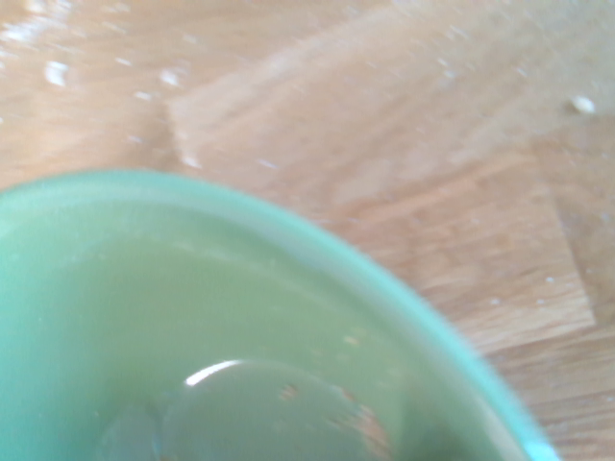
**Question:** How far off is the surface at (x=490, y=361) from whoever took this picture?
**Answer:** ~15.0 centimeters

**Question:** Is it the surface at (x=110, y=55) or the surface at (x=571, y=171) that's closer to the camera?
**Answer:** the surface at (x=571, y=171)

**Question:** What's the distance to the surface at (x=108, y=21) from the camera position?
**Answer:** ~19.5 centimeters

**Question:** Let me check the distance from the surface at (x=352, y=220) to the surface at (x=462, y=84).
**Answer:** ~4.7 centimeters

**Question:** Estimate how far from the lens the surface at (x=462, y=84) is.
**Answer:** ~15.7 centimeters

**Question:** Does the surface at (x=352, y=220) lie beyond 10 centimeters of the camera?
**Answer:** yes

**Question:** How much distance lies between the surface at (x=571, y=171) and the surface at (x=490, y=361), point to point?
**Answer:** ~5.2 centimeters

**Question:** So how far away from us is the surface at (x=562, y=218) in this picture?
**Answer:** ~14.7 centimeters

